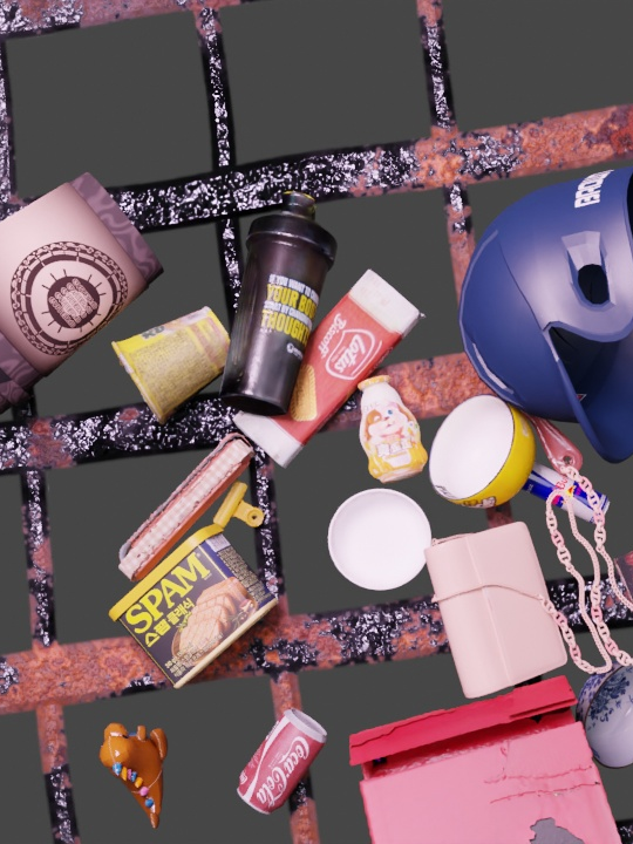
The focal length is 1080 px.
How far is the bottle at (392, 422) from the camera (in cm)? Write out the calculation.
Opposite edges: (371, 376), (403, 480)
Actual span ≈ 11.3 cm
Span in the image = sqrt((403 - 371)^2 + (480 - 376)^2) = 109 px
Distance = focal length * actual span / span in the image = 1080 * 11.3 / 109 = 112.0 cm
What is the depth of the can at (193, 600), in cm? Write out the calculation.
Opposite edges: (143, 650), (244, 561)
Actual span ≈ 13.8 cm
Span in the image = sqrt((244 - 143)^2 + (650 - 561)^2) = 135 px
Distance = focal length * actual span / span in the image = 1080 * 13.8 / 135 = 110.4 cm
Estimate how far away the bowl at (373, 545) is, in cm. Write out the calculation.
Opposite edges: (327, 539), (431, 539)
Actual span ≈ 10.8 cm
Span in the image = 431 - 327 = 104 px
Distance = focal length * actual span / span in the image = 1080 * 10.8 / 104 = 112.2 cm
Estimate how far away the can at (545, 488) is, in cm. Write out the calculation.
Opposite edges: (529, 474), (607, 512)
Actual span ≈ 9.0 cm
Span in the image = sqrt((607 - 529)^2 + (512 - 474)^2) = 87 px
Distance = focal length * actual span / span in the image = 1080 * 9.0 / 87 = 111.7 cm
